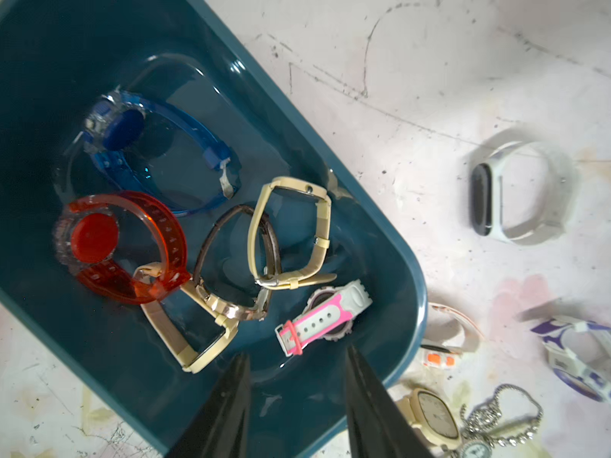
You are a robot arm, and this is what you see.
(1) The spot at (440, 165) is it farther from camera than the pink-and-white plastic-strap watch at (323, 315)? Write 1 for yes and 0 for no.
Solution: 1
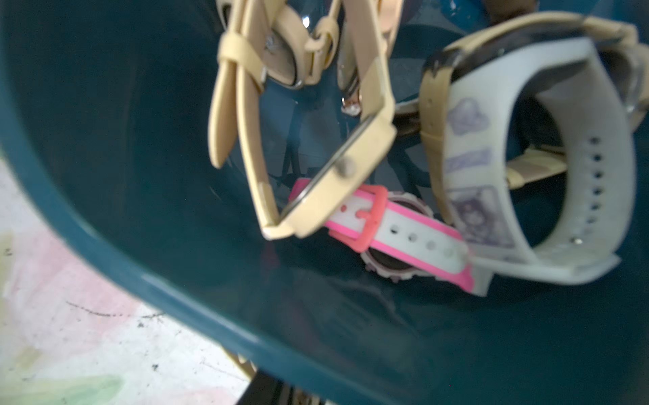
(2) The pink-and-white watch at (396, 228) is it farther from camera than the spot at (92, 317)? Write 1 for yes and 0 for no.
Solution: 0
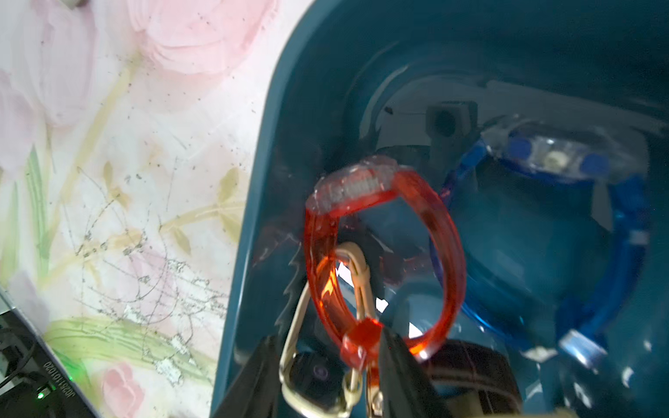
(3) The blue watch at (544, 155) is it farther from camera than the spot at (79, 146)? Write 1 for yes and 0 for no.
Solution: 0
